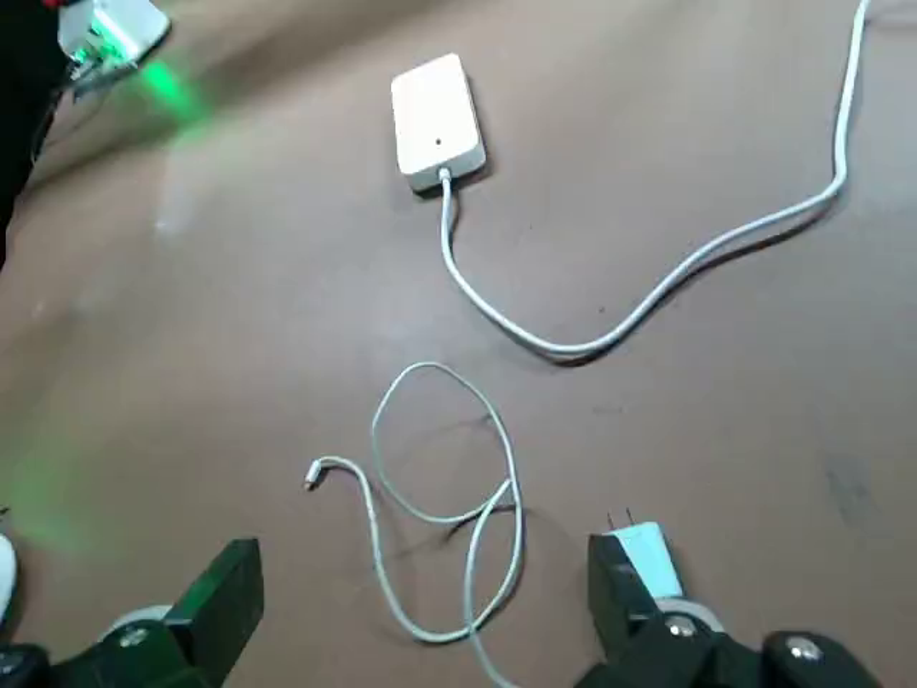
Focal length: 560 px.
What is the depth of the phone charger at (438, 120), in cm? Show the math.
Physical size ≈ 8.9 cm
Edges: (396, 131), (474, 112)
Size in the image = √((474 - 396)² + (131 - 112)²) = 80 px
Depth = focal length × physical size / size in the image = 560 × 8.9 / 80 = 62.3 cm
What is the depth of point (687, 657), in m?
0.087
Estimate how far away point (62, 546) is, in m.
0.519
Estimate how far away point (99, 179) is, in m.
0.869
